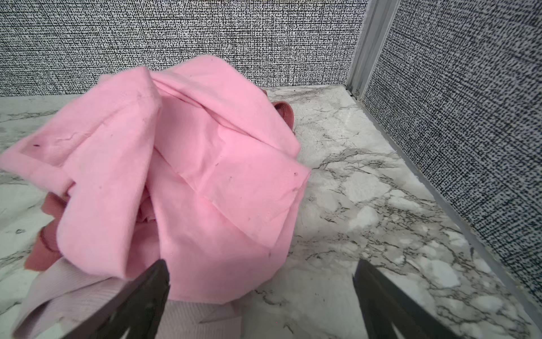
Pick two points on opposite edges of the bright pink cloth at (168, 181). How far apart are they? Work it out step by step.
True size ~ 17.0 cm
Edges: (98, 83), (247, 291)
Size in pixels = sqrt((247 - 98)**2 + (291 - 83)**2) = 256 px
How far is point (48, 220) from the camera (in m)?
0.197
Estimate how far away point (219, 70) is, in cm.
18.3
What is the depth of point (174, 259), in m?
0.121
